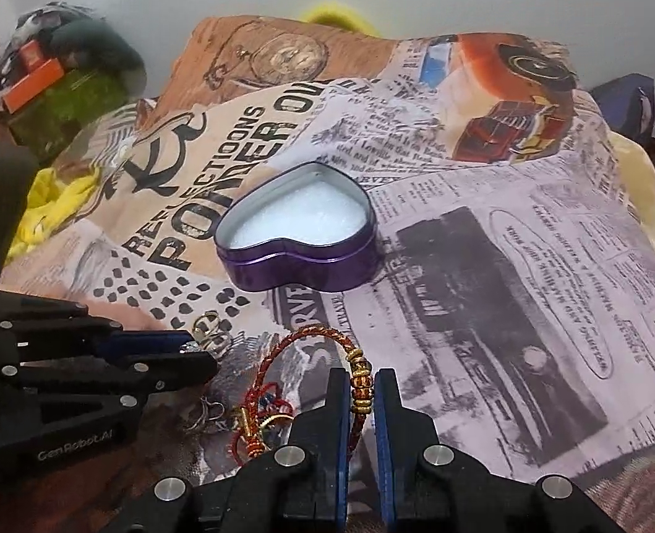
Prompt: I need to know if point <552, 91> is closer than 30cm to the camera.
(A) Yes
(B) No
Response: B

